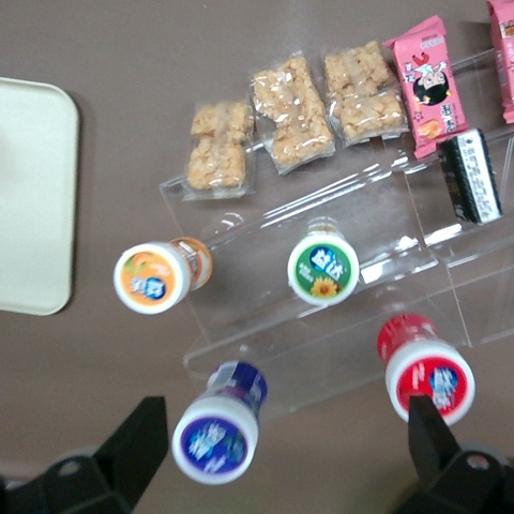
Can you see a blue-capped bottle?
yes
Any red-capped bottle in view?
yes
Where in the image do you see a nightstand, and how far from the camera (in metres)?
I can't find the nightstand in this picture.
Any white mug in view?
no
